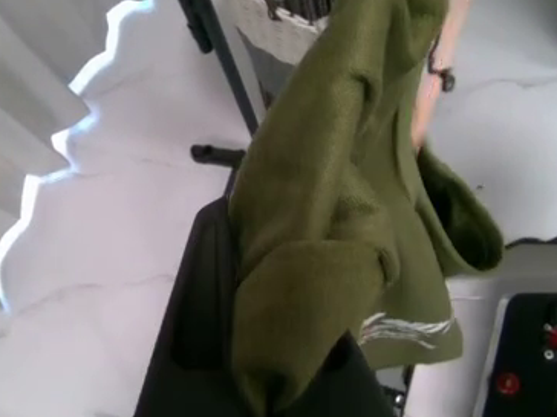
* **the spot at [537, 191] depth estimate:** 110 centimeters
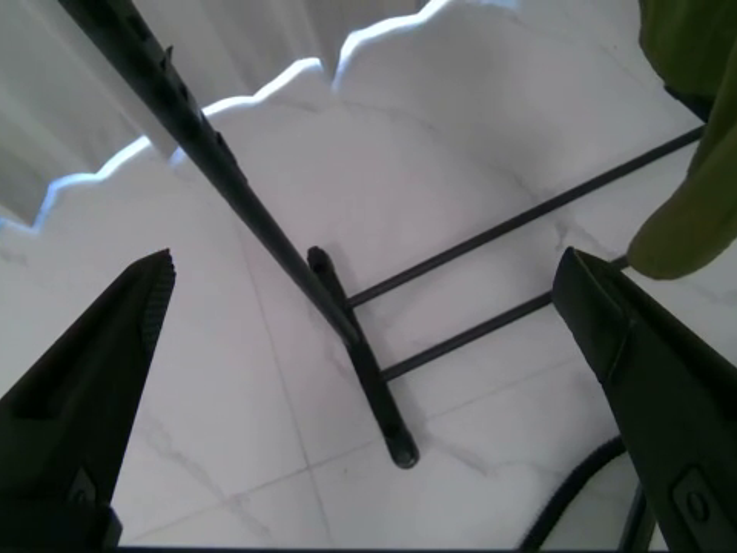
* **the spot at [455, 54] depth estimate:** 109 centimeters
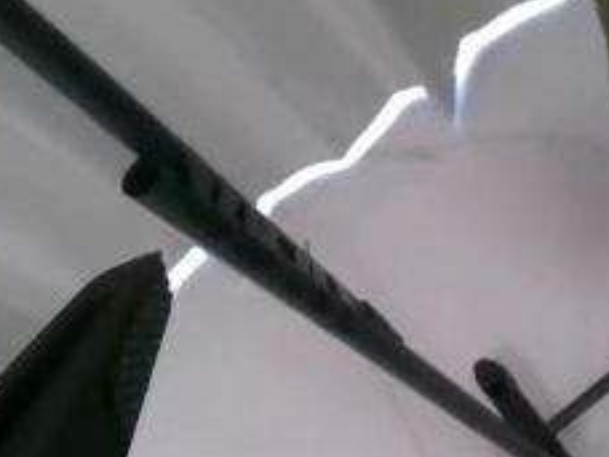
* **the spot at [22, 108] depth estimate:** 113 centimeters
